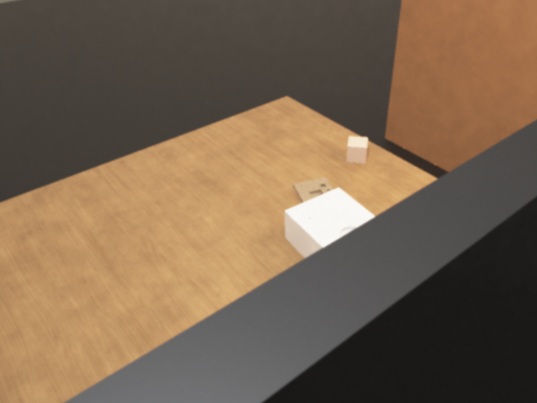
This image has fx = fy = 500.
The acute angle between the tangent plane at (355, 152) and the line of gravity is 0°.
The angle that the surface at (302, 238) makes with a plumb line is 0°.
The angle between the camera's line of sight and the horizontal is 38°.
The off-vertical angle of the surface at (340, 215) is 90°.
